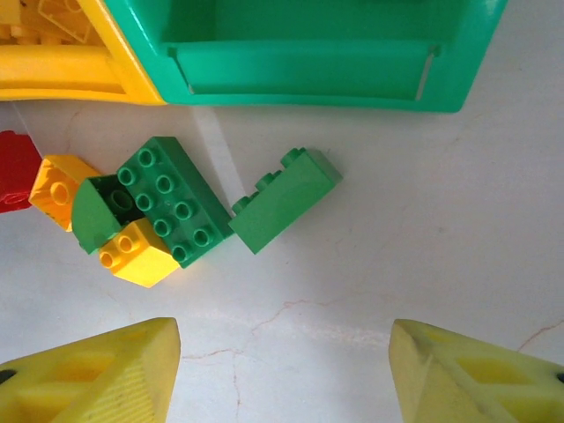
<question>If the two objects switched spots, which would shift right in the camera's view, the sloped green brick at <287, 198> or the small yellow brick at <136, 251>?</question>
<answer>The small yellow brick</answer>
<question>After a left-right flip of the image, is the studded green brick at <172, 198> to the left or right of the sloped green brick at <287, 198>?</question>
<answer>Right</answer>
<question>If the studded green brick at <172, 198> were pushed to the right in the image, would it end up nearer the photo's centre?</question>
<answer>Yes</answer>
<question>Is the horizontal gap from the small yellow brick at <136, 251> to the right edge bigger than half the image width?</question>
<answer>Yes</answer>
